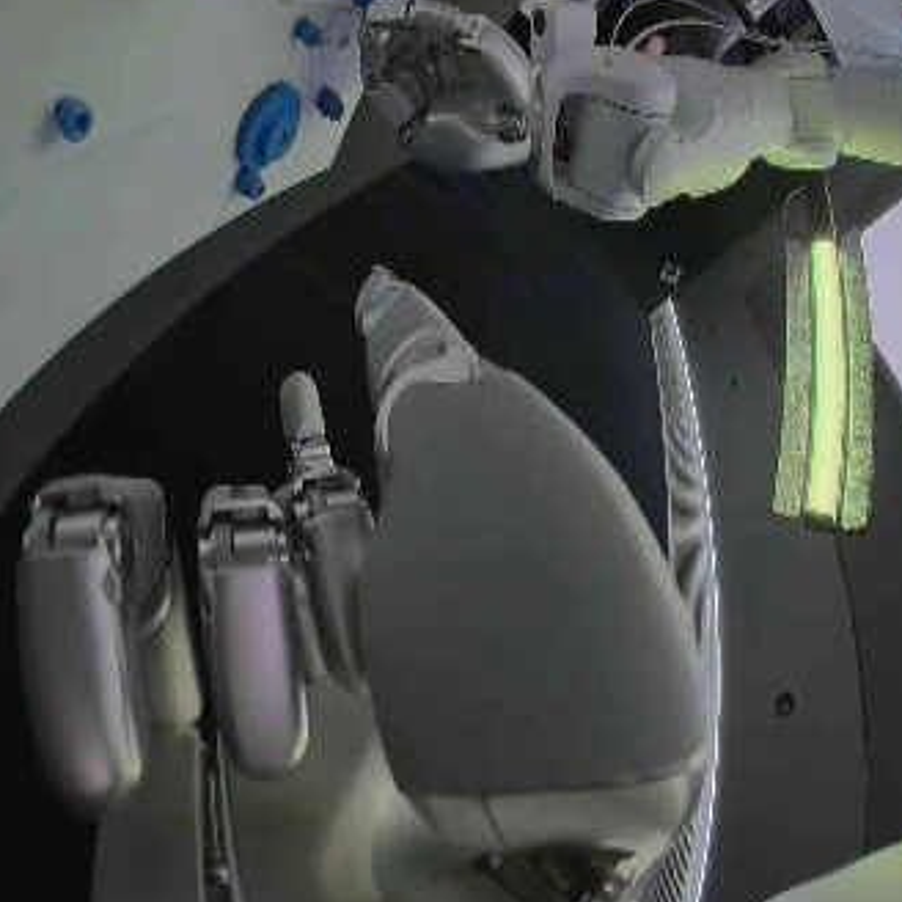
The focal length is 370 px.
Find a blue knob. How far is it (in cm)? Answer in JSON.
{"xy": [270, 125], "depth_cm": 21.7}
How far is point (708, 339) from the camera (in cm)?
178.1
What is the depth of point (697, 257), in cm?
204.5
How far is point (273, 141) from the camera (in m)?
0.228
